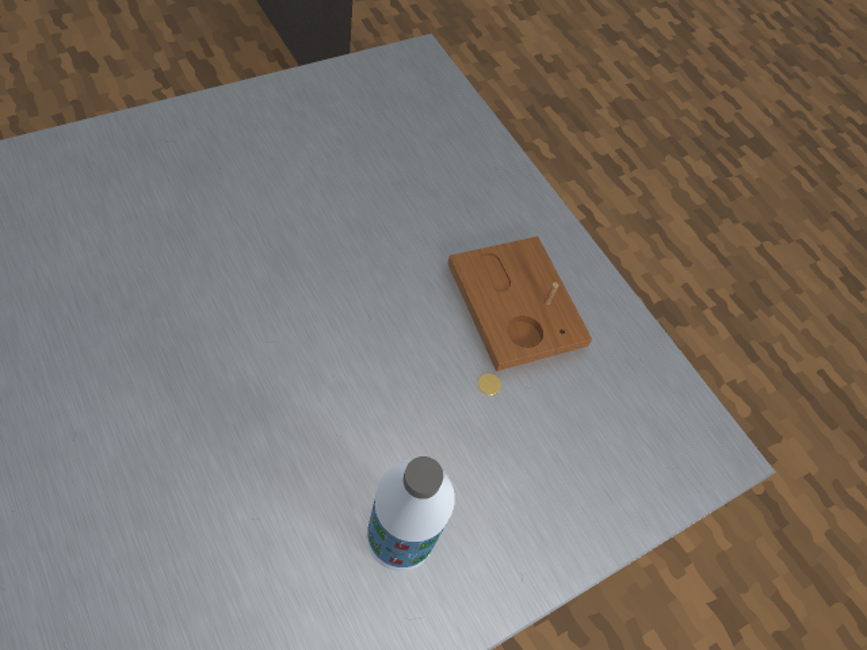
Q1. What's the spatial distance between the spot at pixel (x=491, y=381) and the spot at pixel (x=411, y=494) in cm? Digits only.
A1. 26.7

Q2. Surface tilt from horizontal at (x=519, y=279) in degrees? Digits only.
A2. 0

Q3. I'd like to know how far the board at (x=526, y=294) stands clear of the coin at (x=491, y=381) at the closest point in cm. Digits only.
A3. 0.6

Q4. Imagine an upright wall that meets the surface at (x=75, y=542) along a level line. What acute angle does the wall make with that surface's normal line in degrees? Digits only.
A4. 0

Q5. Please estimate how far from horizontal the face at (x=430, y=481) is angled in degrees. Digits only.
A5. 1

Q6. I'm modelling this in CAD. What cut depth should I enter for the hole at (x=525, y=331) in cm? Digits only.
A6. 1.3

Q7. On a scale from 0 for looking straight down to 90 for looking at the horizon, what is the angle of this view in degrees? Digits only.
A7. 32

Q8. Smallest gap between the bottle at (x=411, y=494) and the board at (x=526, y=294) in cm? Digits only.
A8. 18.2

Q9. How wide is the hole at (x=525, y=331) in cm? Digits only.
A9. 4.2

